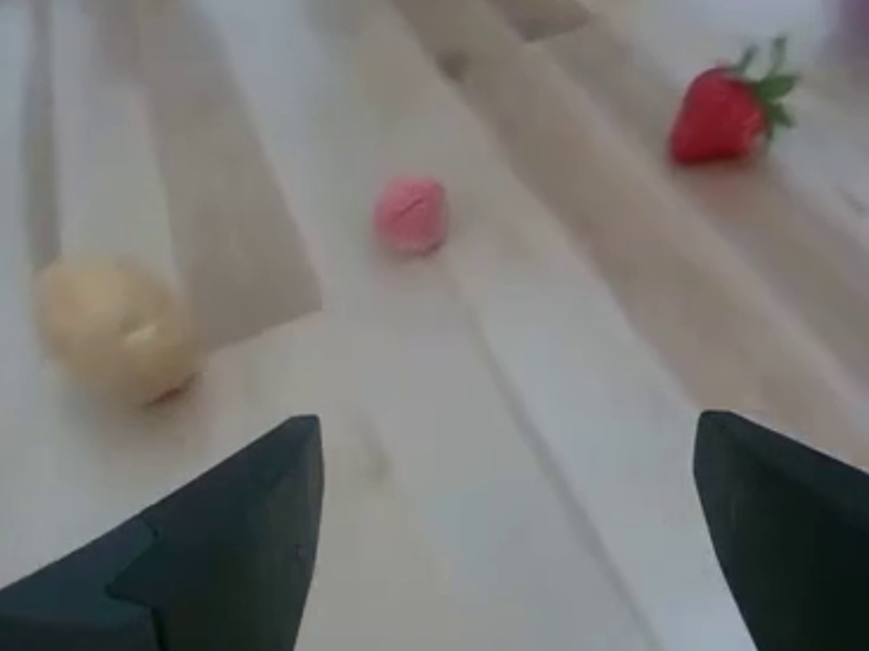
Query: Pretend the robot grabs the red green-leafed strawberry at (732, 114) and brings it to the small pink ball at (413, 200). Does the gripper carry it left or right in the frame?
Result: left
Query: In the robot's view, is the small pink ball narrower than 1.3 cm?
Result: No.
